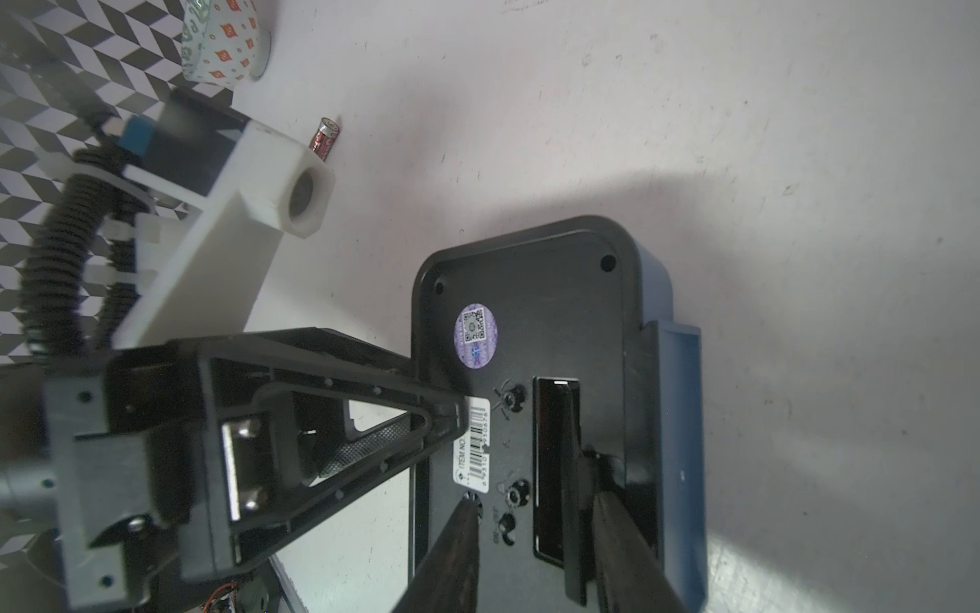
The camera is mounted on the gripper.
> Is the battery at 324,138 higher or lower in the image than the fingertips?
higher
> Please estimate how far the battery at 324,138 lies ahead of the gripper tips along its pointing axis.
approx. 24.1 centimeters
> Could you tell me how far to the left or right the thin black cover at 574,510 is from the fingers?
right 2.0 centimeters
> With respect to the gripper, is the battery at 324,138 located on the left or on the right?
left
